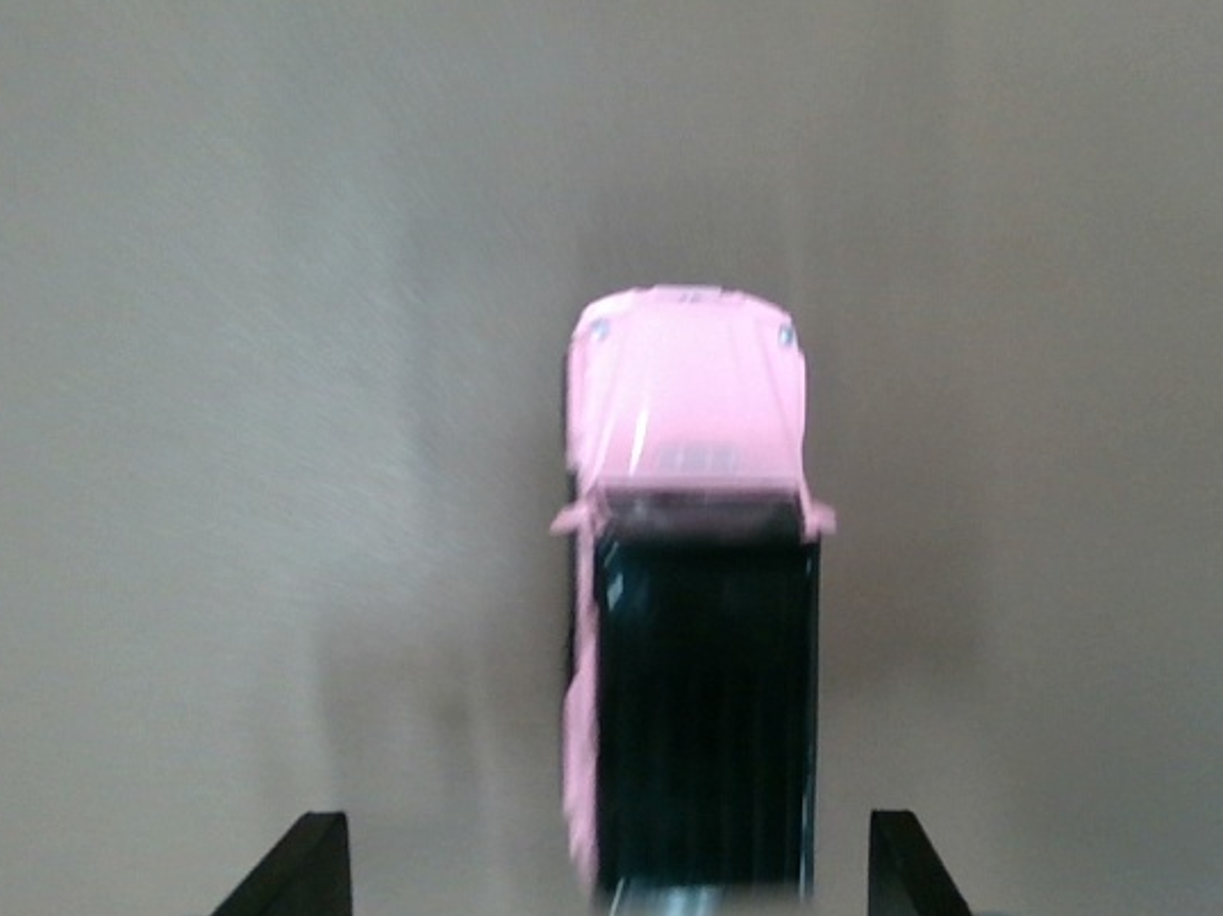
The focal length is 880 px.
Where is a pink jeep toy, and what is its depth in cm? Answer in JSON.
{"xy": [696, 523], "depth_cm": 13.8}
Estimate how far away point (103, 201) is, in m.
0.186
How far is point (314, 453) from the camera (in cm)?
19.4
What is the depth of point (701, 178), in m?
0.200
